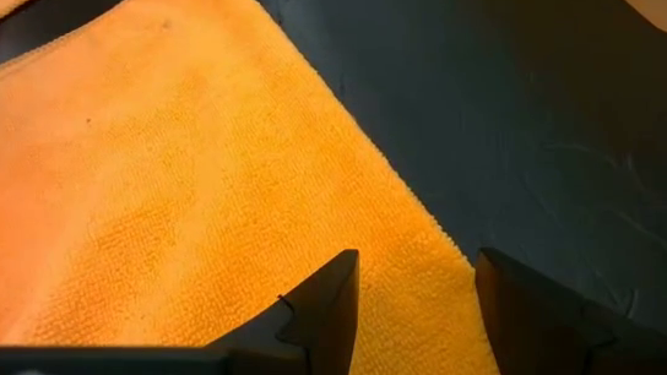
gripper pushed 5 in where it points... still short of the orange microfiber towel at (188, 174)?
no
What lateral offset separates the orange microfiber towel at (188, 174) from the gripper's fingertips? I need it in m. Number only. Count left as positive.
0.083
